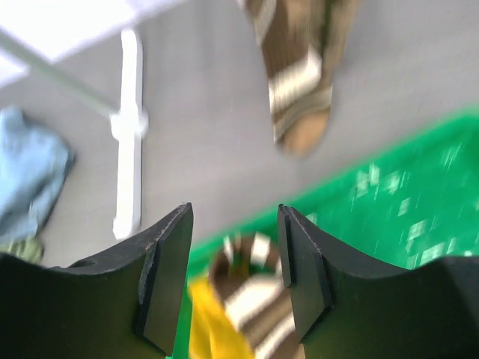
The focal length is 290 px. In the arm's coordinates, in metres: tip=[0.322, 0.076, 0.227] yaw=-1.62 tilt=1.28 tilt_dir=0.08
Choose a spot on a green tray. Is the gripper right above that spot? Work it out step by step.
Green tray: pixel (405, 207)
Going straight down, the gripper lands at: (313, 258)
Gap right in the image ≈ 0.101 m
Gap up in the image ≈ 0.047 m
Image right, in the arm's axes = (cos(yaw), sin(yaw)) = (cos(-1.62), sin(-1.62)) = (-0.049, -0.999)
Image up, in the arm's axes = (-sin(yaw), cos(yaw)) = (0.999, -0.049)
Move = gap right × image right + gap up × image up = 0.101 × (-0.049, -0.999) + 0.047 × (0.999, -0.049) = (0.042, -0.103) m
Target = tip + move = (0.322, 0.076) + (0.042, -0.103) = (0.364, -0.027) m
Distance to move = √(0.042² + (-0.103)²) = 0.111 m
Lined up (within 0.02 m)? 0.111 ≥ 0.02, so no
